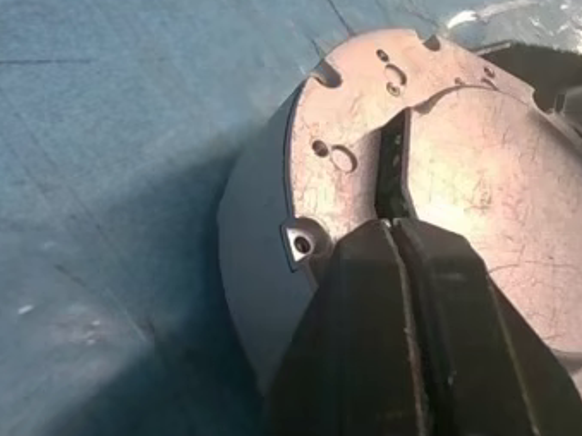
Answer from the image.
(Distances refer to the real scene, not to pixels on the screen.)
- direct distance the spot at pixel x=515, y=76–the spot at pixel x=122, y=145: 0.10 m
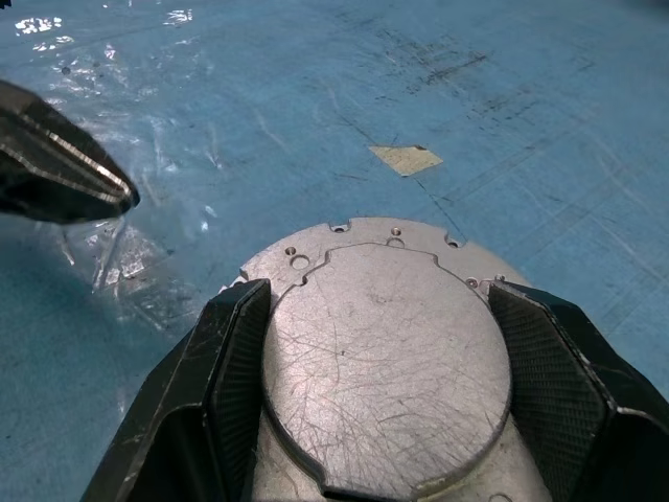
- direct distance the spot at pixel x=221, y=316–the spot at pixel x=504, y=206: 0.15 m
